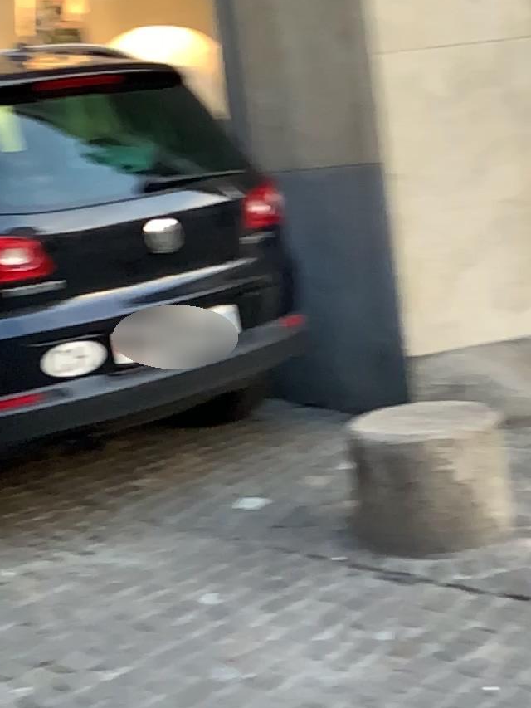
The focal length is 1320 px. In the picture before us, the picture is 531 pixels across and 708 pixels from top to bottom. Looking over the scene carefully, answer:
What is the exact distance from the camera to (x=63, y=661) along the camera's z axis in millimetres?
3565

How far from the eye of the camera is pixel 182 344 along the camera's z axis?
4700 mm

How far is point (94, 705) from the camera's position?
330 cm

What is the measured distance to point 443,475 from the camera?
13.5ft

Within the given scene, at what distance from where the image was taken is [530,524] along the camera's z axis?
4.36 m

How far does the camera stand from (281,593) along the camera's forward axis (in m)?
3.95

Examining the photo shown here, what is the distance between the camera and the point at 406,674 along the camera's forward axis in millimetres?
3374
